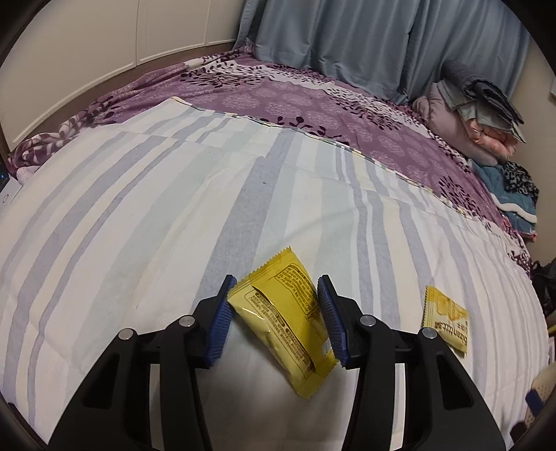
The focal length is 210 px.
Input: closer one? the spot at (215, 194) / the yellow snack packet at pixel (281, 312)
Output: yellow snack packet at pixel (281, 312)
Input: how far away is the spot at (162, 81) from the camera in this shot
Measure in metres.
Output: 0.500
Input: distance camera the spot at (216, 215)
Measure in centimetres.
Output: 17.4
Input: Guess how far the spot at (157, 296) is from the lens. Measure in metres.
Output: 0.118
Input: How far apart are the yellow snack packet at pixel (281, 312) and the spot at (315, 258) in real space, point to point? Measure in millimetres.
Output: 69
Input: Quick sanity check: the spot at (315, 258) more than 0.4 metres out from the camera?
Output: No.
